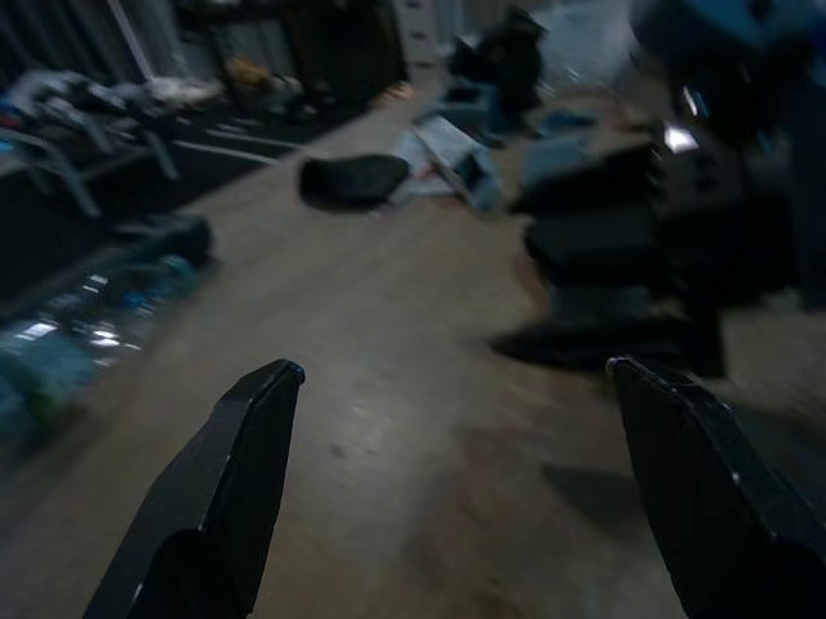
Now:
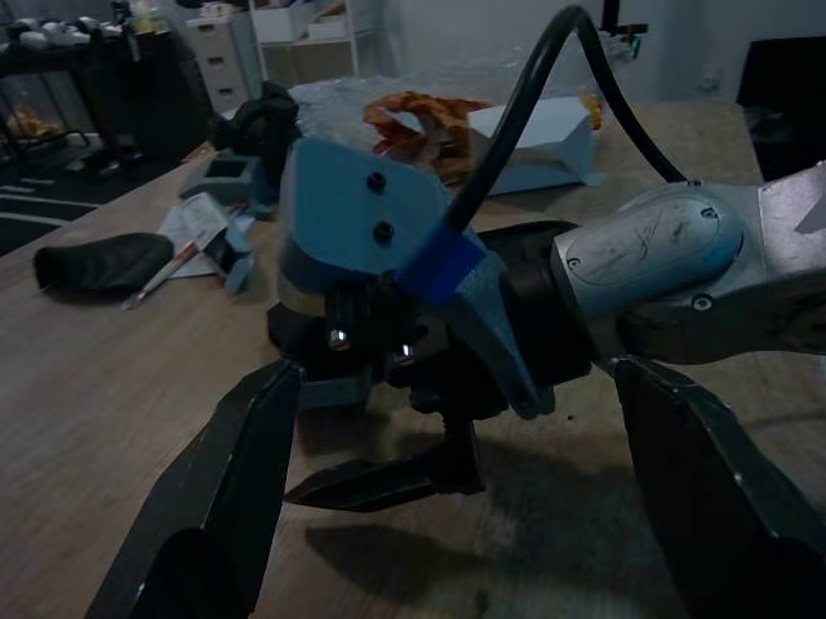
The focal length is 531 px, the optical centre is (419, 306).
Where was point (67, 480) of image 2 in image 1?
[351, 352]
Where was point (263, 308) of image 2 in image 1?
[508, 227]
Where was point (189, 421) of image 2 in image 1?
[453, 318]
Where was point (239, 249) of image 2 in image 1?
[485, 168]
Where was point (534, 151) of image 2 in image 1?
out of view
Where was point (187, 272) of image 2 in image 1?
[429, 190]
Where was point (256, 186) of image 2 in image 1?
[490, 114]
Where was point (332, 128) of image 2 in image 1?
[565, 58]
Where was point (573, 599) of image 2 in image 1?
out of view
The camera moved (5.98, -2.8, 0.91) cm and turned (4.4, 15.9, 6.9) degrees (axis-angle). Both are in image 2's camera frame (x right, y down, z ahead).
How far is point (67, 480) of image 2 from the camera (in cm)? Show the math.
Same point in image 1: (351, 352)
Lens distortion: small
With the camera's turn undone = (351, 352) rotated by (-4.4, -15.9, -6.9) degrees = (200, 417)
Shift in x = 200 - 67 = 133 px
Pixels from centre = 200 - 419 = -219 px
Depth = (focal length * move right - pixels from centre * move ahead) / shift = (531 * 5.98 - (-219) * 0.91) / 133 = (3175.38 - (-199.29)) / 133 = 3374.67 / 133 = 25.4 cm
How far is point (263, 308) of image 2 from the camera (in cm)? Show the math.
Same point in image 1: (508, 227)
Lens distortion: small
With the camera's turn undone = (508, 227) rotated by (-4.4, -15.9, -6.9) degrees = (352, 268)
Shift in x = 352 - 263 = 89 px
Pixels from centre = 352 - 419 = -67 px
Depth = (focal length * move right - pixels from centre * move ahead) / shift = (531 * 5.98 - (-67) * 0.91) / 89 = (3175.38 - (-60.97)) / 89 = 3236.35 / 89 = 36.4 cm
